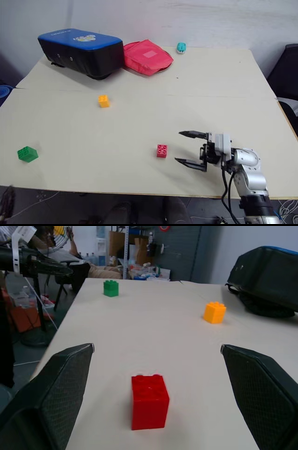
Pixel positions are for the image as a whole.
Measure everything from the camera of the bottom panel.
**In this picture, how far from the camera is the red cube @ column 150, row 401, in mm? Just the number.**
157

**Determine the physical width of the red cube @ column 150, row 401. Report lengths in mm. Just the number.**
32

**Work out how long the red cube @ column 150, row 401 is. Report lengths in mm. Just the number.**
49

